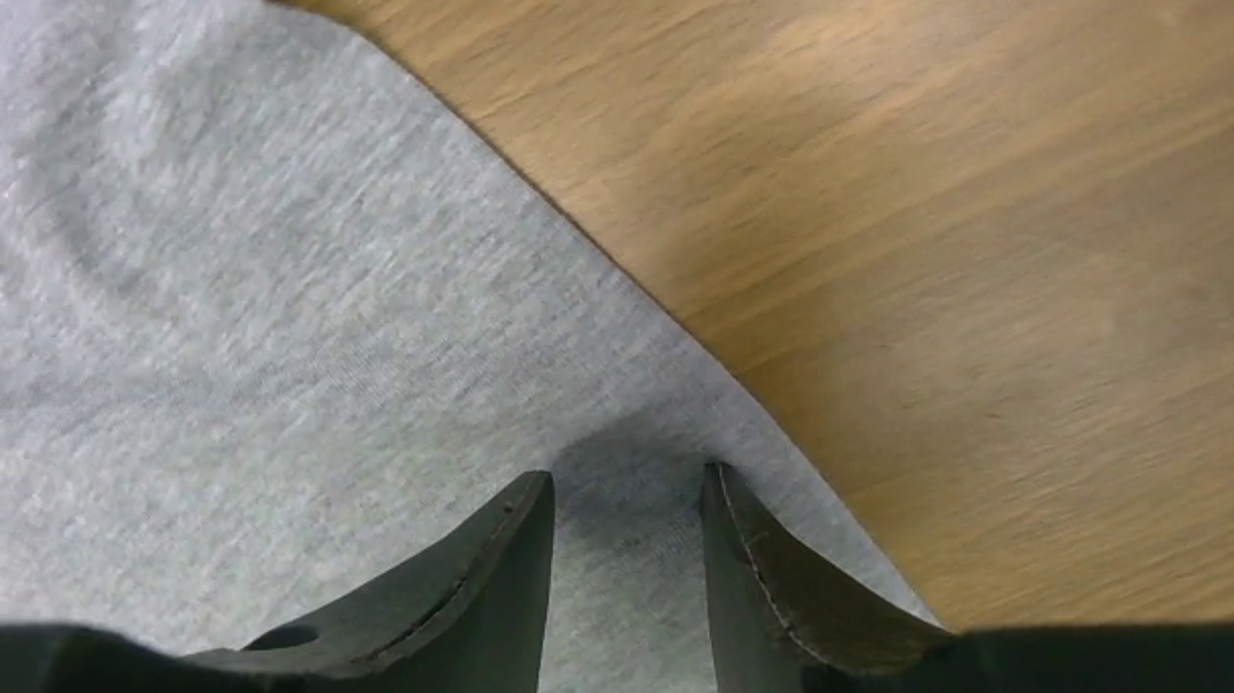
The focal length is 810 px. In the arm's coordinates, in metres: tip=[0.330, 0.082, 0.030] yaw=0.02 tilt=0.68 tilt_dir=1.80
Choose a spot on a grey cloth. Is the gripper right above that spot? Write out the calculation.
Grey cloth: at (299, 322)
Spot straight below the gripper: (631, 478)
Gap right in the picture ≈ -0.064 m
Gap up in the picture ≈ 0.030 m
Picture right, in the arm's axes = (cos(yaw), sin(yaw)) = (cos(0.02), sin(0.02)) = (1.000, 0.020)
Picture up, in the arm's axes = (-sin(yaw), cos(yaw)) = (-0.020, 1.000)
Move = gap right × picture right + gap up × picture up = -0.064 × (1.000, 0.020) + 0.030 × (-0.020, 1.000) = (-0.065, 0.029) m
Target = tip + move = (0.330, 0.082) + (-0.065, 0.029) = (0.265, 0.111) m
Distance to move = √((-0.065)² + 0.029²) = 0.071 m
Lined up (within 0.02 m)? 0.071 ≥ 0.02, so no
